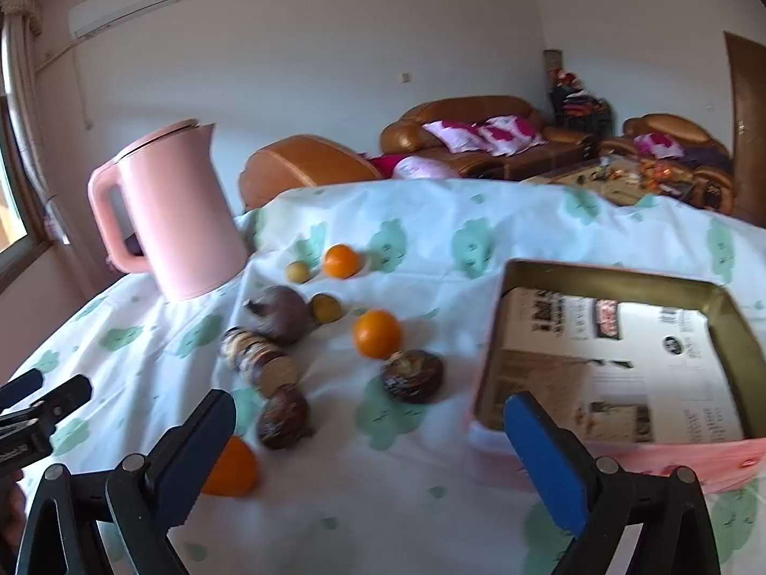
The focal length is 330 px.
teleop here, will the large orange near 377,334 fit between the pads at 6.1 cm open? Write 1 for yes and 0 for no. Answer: 1
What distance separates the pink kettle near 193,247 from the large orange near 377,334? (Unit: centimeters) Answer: 27.3 cm
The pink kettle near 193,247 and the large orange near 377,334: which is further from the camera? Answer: The pink kettle
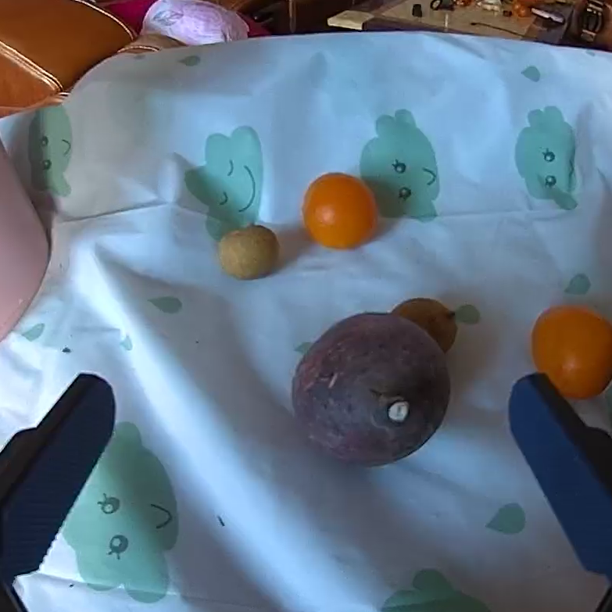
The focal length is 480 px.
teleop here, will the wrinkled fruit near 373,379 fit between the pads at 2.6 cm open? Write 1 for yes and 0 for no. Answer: 0
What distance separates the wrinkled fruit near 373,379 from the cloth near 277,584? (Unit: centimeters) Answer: 7.3 cm
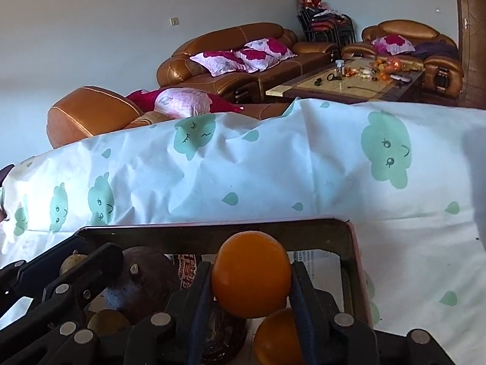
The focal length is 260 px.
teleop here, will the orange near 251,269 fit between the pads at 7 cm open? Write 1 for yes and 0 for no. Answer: 1
